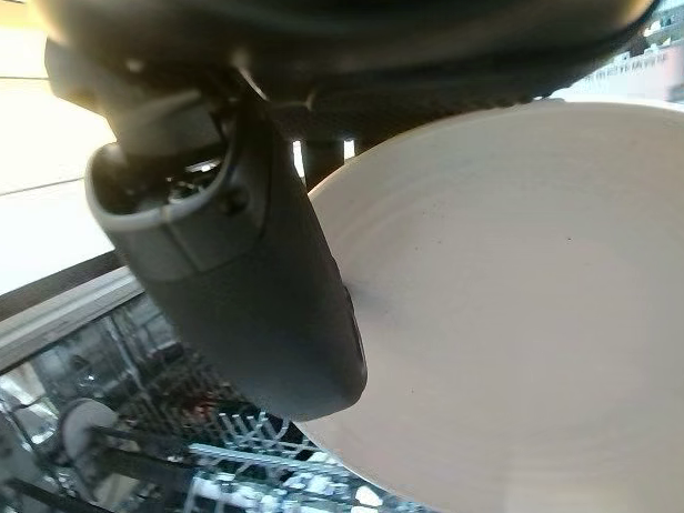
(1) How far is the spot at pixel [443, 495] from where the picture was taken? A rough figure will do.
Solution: It's roughly 17 cm from the lens.
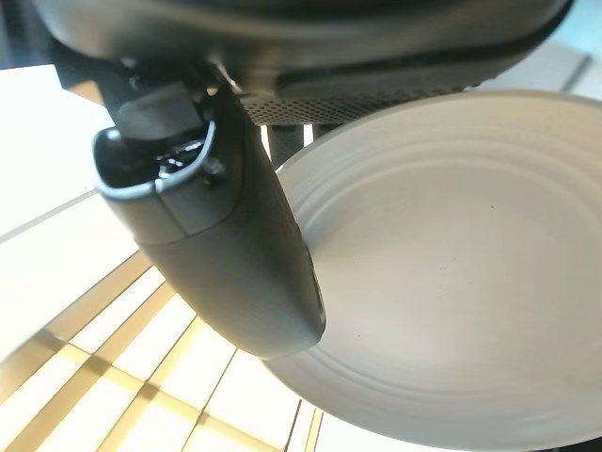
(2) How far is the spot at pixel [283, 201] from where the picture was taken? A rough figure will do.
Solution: It's roughly 7 cm from the lens.
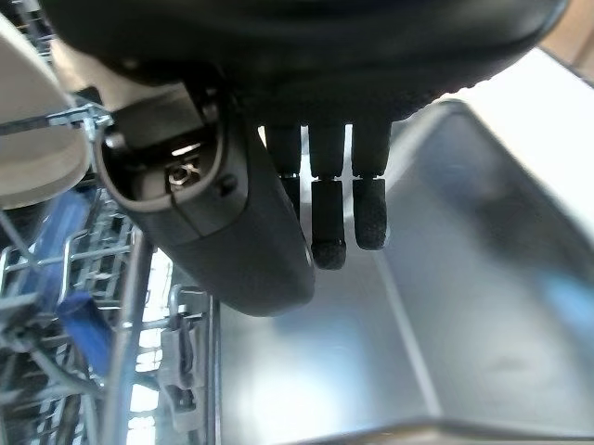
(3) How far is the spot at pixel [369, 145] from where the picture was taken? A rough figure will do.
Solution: It's roughly 12 cm from the lens.
